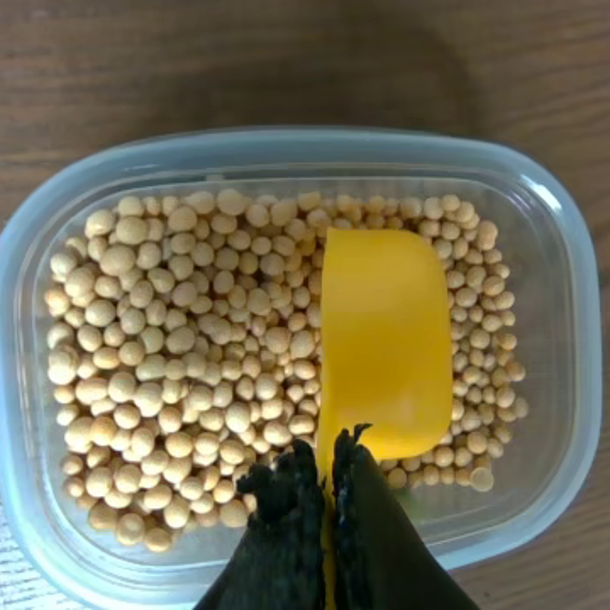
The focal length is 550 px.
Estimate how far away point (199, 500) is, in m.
0.148
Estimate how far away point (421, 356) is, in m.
0.132
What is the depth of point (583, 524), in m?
0.247
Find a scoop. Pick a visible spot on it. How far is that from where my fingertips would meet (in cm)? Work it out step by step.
Where the fingertips would meet: pixel (308, 504), depth ≈ 9.5 cm
Scoop: pixel (385, 285), depth ≈ 13.6 cm
Forward = object depth − fingertip depth = 13.6 − 9.5 = 4.1 cm
Right of the fingertips ≈ 1.9 cm
Down from the fingertips ≈ -3.9 cm
Total distance = √(forward² + right² + down²) = √(4.1² + 1.9² + (-3.9)²) = 6.0 cm
